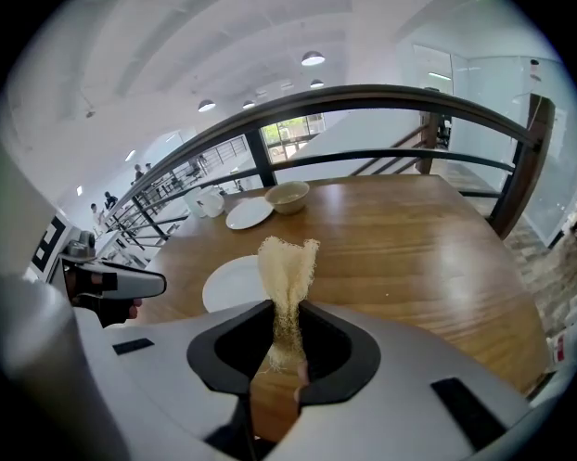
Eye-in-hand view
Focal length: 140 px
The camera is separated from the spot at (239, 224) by 0.378 m.
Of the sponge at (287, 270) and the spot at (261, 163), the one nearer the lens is the sponge at (287, 270).
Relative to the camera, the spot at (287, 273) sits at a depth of 0.104 m.
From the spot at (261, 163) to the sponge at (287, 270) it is 0.544 m.
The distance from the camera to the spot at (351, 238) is 0.254 m.
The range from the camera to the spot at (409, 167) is 1.574 m.
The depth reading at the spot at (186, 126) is 3.063 m.
